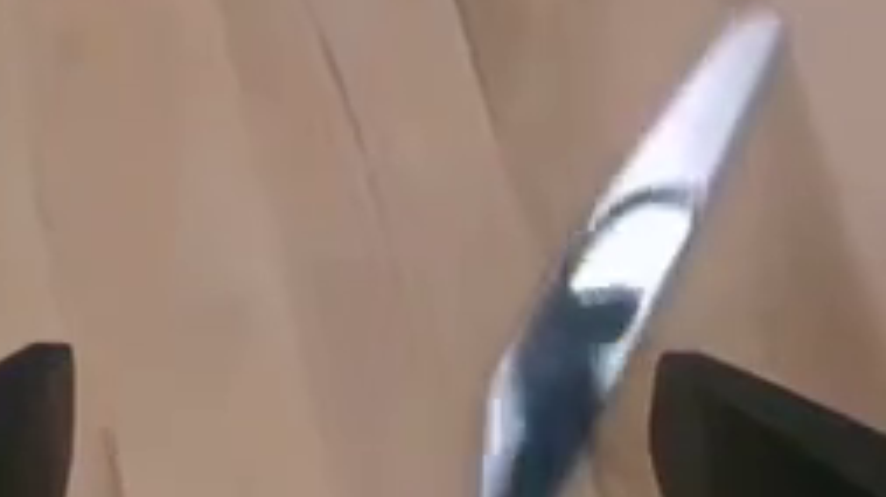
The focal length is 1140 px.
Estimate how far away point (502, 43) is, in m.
0.207
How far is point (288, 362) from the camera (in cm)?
21.9
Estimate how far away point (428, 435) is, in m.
0.207
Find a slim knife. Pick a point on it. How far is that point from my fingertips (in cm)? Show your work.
Where the fingertips would meet: pixel (388, 388), depth ≈ 10.9 cm
Slim knife: pixel (590, 348), depth ≈ 19.6 cm
Forward = object depth − fingertip depth = 19.6 − 10.9 = 8.7 cm
Right of the fingertips ≈ 4.3 cm
Down from the fingertips ≈ 0.8 cm
Straight-line distance = √(forward² + right² + down²) = √(8.7² + 4.3² + 0.8²) = 9.7 cm
